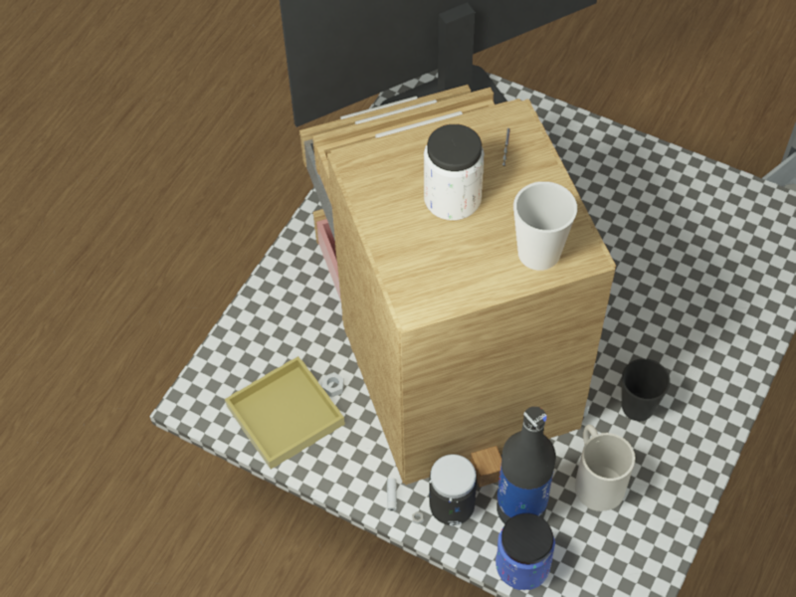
sensor-to-bottle @ <526, 469> distance (m): 1.9
sensor-to-mug @ <606, 464> distance (m): 2.1
sensor-to-spot at <343, 301> distance (m): 2.2
sensor-to-cube @ <487, 466> distance (m): 2.1
sensor-to-spot at <265, 225> distance (m): 3.4
sensor-to-jar @ <453, 171> distance (m): 1.7
camera depth of the spot at <161, 498> (m): 3.0
the spot at <253, 326> vs the spot at <588, 16> farther: spot at <588, 16>
